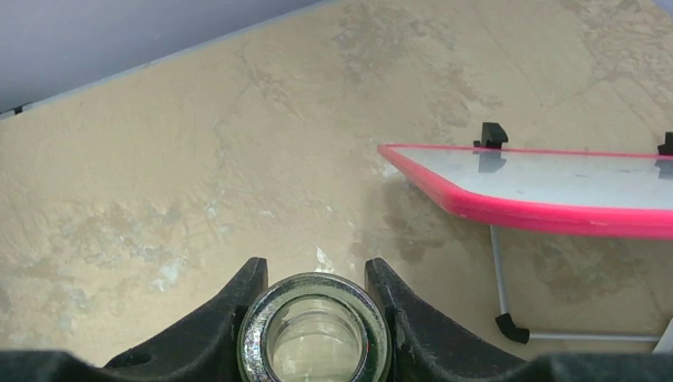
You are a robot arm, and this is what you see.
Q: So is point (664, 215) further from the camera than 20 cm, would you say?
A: nope
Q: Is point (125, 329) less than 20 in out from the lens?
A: yep
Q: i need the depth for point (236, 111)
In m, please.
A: 0.461 m
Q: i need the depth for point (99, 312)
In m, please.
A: 0.358 m
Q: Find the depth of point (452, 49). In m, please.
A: 0.494 m
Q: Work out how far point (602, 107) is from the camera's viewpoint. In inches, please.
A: 17.7 in
